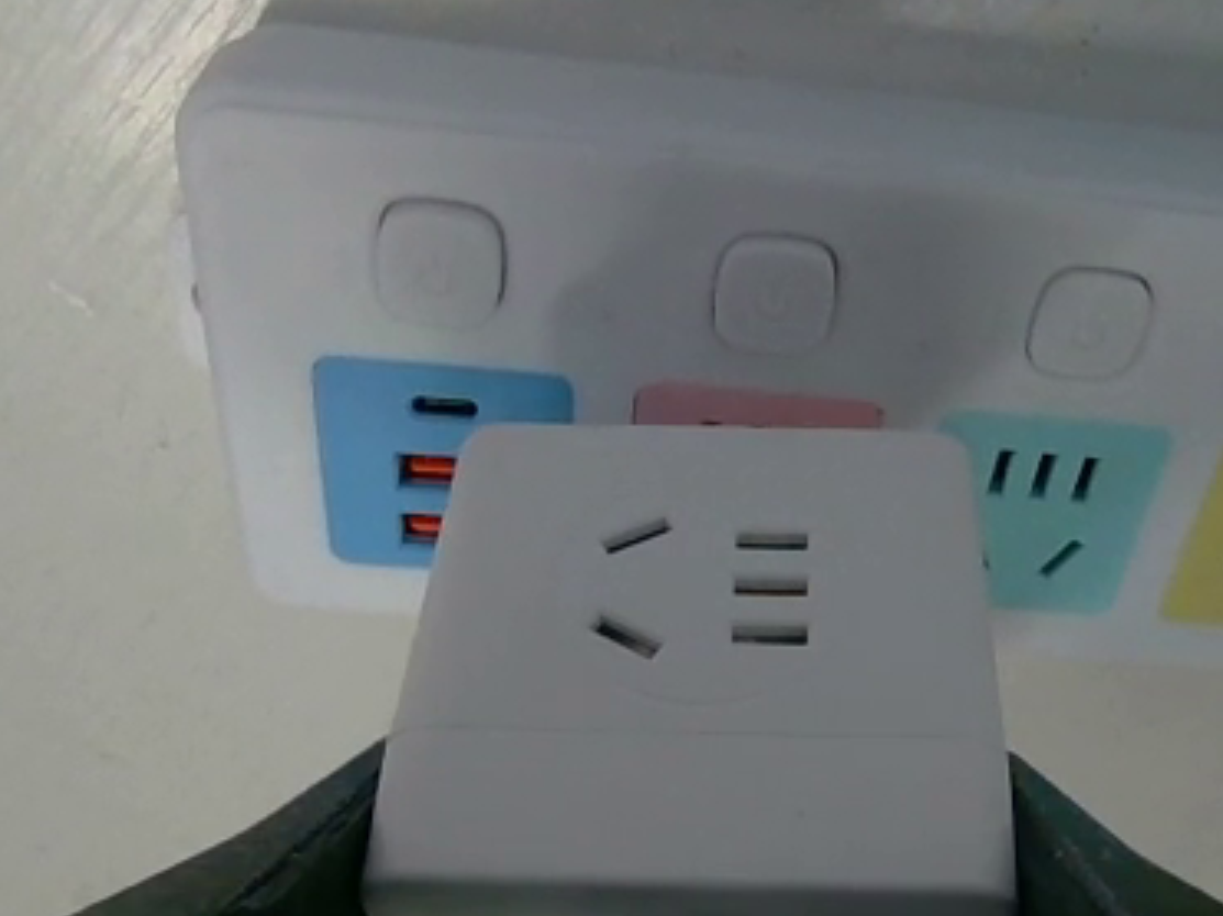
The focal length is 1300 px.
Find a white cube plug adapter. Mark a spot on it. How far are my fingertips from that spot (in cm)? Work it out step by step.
Where the fingertips would meet: pixel (711, 771), depth ≈ 14.9 cm
White cube plug adapter: pixel (690, 864), depth ≈ 11.2 cm
Forward = object depth − fingertip depth = 11.2 − 14.9 = -3.7 cm
Right of the fingertips ≈ 0.0 cm
Down from the fingertips ≈ 0.4 cm
Total distance = √(forward² + right² + down²) = √((-3.7)² + 0.0² + 0.4²) = 3.7 cm
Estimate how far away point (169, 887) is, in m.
0.098
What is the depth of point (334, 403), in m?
0.171
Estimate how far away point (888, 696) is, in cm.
12.2
